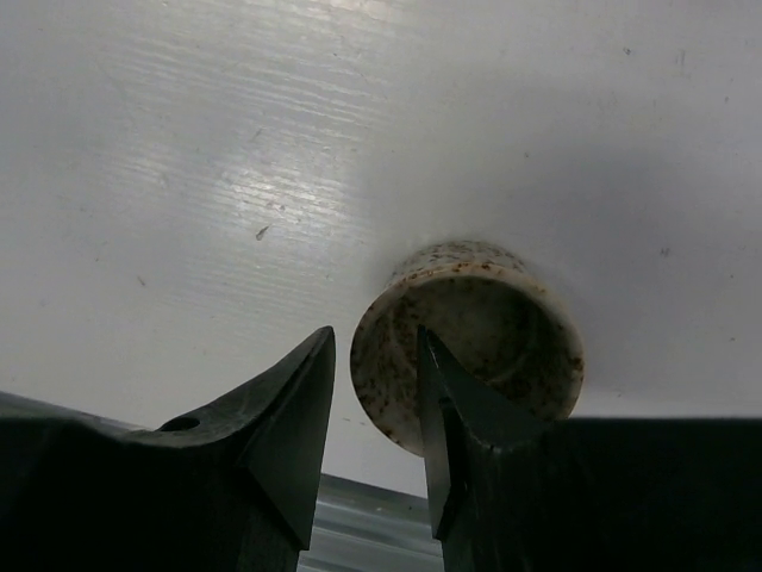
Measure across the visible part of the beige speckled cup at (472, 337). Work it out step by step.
Actual size ≈ 6.7 cm
Endpoints: (350, 369), (566, 314)
Apparent size = √((566 − 350)² + (369 − 314)²) = 223 px
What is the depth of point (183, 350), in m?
0.20
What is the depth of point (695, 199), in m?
0.16
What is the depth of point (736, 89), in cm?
14.3
